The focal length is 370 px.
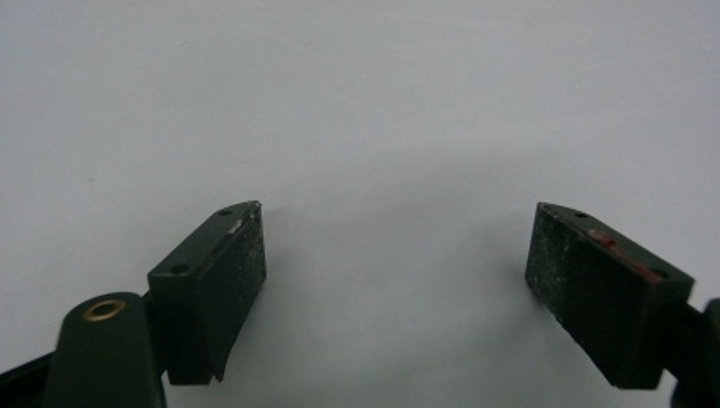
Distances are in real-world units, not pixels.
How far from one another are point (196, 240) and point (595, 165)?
5.07 inches

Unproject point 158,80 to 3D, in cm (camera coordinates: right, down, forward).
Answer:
(-8.1, -5.0, 14.8)

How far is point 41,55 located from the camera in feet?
0.510

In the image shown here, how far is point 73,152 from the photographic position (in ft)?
0.432

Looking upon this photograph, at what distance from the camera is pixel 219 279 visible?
0.227ft

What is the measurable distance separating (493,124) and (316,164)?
0.067 m

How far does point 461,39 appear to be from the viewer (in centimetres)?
15.9

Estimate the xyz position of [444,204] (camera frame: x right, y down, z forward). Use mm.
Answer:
(28, 1, 120)

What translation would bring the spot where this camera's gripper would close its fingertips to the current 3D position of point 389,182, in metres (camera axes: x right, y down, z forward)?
(0.000, -0.014, 0.012)

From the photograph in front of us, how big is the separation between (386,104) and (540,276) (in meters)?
0.084

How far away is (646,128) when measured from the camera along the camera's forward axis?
5.33 inches

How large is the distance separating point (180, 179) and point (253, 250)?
57 millimetres

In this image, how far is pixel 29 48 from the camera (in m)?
0.158

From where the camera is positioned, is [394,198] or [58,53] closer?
[394,198]

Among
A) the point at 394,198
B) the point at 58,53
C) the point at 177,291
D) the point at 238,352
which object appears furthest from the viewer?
the point at 58,53

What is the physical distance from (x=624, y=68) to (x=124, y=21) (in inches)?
8.61

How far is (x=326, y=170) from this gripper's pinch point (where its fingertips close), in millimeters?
31

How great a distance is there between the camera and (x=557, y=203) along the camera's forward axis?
0.395 feet

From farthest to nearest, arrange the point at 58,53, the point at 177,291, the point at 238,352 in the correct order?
the point at 58,53
the point at 238,352
the point at 177,291

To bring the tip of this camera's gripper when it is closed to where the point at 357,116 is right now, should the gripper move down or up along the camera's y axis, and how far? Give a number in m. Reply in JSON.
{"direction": "up", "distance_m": 0.039}

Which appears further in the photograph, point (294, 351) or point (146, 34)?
point (146, 34)

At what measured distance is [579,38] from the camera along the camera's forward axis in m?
0.160

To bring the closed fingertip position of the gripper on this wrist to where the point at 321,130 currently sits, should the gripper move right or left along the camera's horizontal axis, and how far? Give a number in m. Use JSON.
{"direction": "left", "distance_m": 0.024}

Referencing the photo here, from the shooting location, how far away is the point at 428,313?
10.4 centimetres

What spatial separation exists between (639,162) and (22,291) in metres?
0.203

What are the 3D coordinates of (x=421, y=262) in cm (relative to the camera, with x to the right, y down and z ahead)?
(1.9, 1.8, 11.1)

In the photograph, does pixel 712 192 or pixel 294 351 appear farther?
pixel 712 192
